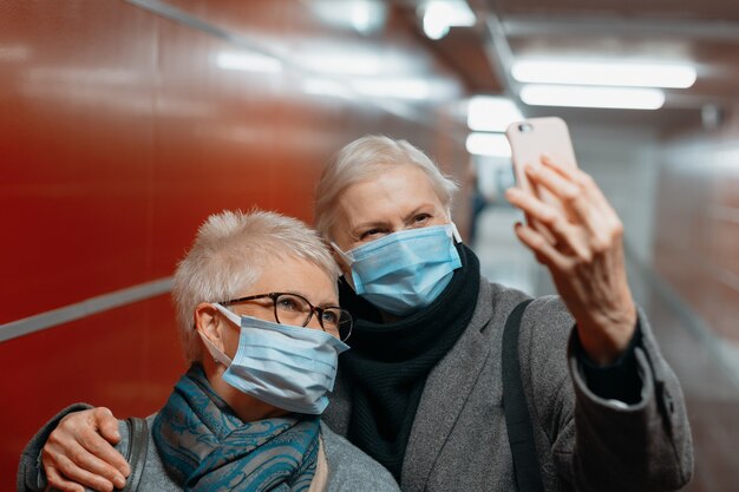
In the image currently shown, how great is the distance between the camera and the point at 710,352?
13.0 m

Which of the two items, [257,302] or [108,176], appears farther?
[108,176]

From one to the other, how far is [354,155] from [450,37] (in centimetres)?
859

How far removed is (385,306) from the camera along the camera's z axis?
8.13ft

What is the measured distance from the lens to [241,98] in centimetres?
445

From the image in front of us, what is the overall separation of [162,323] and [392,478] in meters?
1.70

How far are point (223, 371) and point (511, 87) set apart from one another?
1386 cm

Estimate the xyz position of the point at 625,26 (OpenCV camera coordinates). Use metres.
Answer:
(2.38, -2.04, 9.41)

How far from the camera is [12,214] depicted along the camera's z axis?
95.6 inches

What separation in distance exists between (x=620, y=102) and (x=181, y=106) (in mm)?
13226

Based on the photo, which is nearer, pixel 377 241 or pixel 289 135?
pixel 377 241

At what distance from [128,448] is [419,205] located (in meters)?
0.88

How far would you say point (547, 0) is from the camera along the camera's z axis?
335 inches

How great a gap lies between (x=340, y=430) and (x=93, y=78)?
131 cm

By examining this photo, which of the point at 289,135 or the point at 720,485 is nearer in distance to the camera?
the point at 289,135

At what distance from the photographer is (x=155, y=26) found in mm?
3408

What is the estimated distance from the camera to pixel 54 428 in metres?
2.12

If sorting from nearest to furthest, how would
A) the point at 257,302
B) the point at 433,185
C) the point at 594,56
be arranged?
the point at 257,302 → the point at 433,185 → the point at 594,56

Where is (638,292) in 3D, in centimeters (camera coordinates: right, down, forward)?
(531, 91, 2002)

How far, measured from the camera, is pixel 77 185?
2.79 m

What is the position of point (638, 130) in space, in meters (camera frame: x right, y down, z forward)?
(6.41, -2.76, 24.16)

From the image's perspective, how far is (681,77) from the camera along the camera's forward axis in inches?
496

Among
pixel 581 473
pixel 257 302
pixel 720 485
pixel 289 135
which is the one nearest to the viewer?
pixel 581 473
